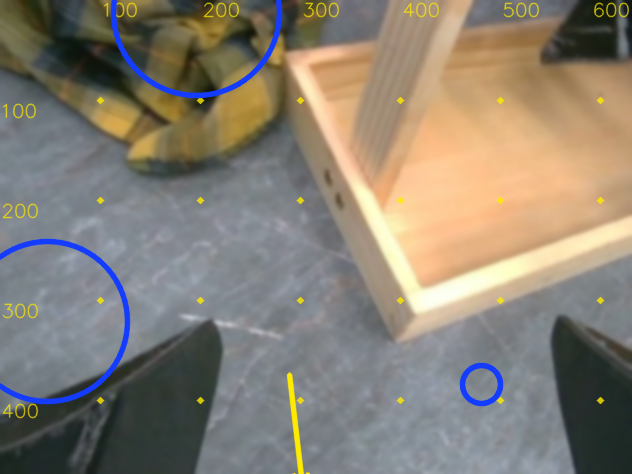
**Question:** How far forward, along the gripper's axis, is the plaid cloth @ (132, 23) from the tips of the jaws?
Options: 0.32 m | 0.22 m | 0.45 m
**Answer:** 0.32 m

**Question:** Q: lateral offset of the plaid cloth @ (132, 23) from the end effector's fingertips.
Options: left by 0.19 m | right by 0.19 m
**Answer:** left by 0.19 m

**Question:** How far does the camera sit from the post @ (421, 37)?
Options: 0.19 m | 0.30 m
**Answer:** 0.30 m

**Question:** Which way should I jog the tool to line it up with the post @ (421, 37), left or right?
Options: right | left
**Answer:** right

